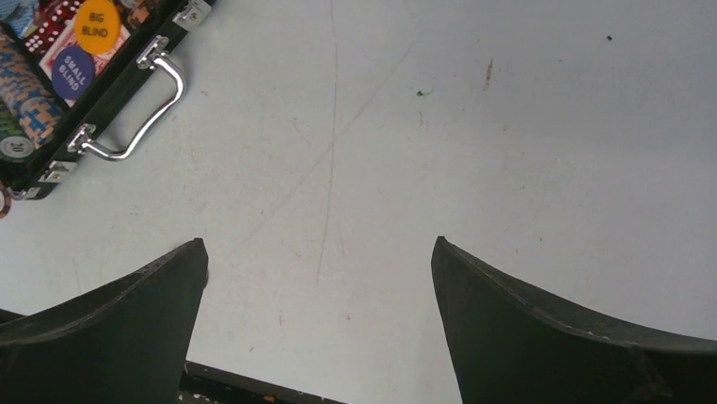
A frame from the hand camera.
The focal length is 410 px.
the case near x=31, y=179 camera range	37.3 centimetres
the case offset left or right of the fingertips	26.7 centimetres to the left
